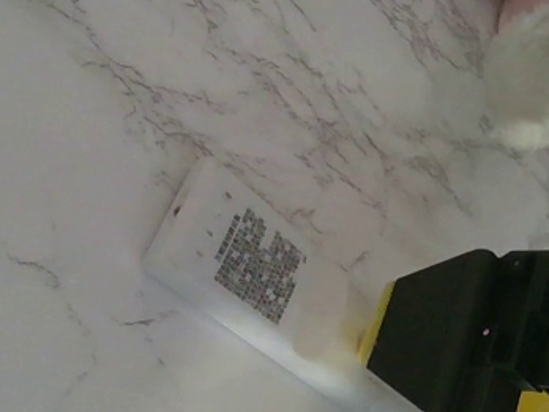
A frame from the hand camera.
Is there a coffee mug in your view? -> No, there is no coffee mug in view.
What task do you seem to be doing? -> I seem to be reaching for or handling a long white object lying on the marble-patterned surface.
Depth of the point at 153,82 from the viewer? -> Approximately 23.4 centimetres.
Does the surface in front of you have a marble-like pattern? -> Yes, the surface is pale with darker marble-like veins.
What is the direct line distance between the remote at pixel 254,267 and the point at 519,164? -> Approximately 25.8 centimetres.
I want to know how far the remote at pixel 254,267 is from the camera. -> It's roughly 23.3 centimetres from the lens.
